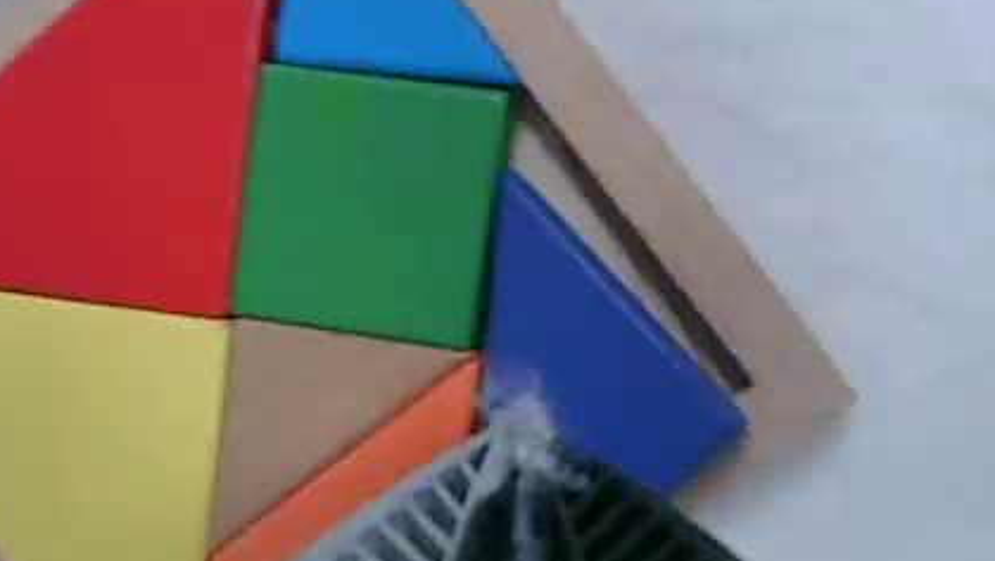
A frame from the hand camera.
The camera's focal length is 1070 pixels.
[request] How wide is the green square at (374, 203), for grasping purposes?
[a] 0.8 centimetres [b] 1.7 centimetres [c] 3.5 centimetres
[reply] c
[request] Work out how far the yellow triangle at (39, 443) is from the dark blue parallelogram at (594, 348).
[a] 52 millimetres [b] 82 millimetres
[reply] b
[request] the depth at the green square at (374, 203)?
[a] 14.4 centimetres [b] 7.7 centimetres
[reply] a
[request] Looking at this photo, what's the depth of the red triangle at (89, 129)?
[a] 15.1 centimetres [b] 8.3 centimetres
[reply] a
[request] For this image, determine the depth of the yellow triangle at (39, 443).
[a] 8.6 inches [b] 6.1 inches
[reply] b
